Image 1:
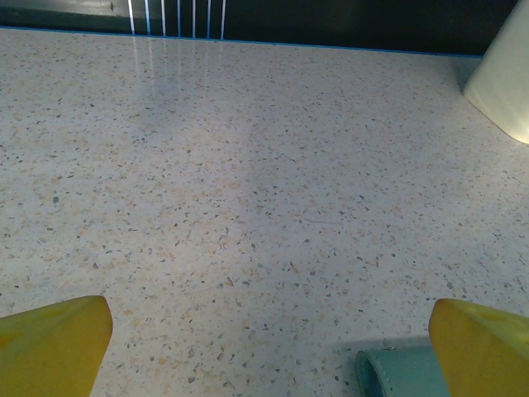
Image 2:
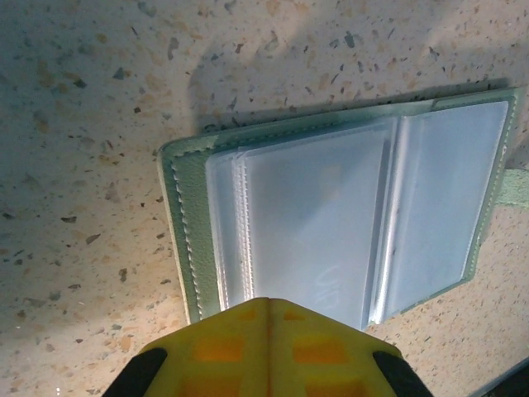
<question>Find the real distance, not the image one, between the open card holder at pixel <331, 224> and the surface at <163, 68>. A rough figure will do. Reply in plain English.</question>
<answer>Estimated: 0.07 m.</answer>
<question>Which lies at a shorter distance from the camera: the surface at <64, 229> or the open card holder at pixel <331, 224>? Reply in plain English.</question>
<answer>Closer: the surface at <64, 229></answer>
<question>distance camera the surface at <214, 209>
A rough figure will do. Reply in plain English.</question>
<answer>It's roughly 0.09 m from the lens.</answer>
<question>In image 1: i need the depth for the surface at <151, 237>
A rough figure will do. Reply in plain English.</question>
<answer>The surface at <151, 237> sits about 0.19 m away.</answer>
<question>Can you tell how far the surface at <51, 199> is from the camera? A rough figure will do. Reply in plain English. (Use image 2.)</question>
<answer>About 0.08 m from the camera.</answer>
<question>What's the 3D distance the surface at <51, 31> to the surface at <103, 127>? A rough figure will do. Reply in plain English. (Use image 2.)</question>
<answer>I get 0.02 m.</answer>
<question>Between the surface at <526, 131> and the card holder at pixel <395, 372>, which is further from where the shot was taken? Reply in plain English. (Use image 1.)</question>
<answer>The farther one is the surface at <526, 131>.</answer>
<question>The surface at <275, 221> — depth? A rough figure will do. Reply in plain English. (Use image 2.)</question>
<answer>I'd estimate 0.10 m.</answer>
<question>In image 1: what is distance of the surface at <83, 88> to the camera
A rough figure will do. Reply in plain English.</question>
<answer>It's roughly 0.28 m from the lens.</answer>
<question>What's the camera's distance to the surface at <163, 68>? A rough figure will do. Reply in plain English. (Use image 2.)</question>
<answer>I'd estimate 0.08 m.</answer>
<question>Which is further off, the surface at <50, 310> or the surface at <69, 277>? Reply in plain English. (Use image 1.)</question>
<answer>The surface at <69, 277> is the more distant one.</answer>
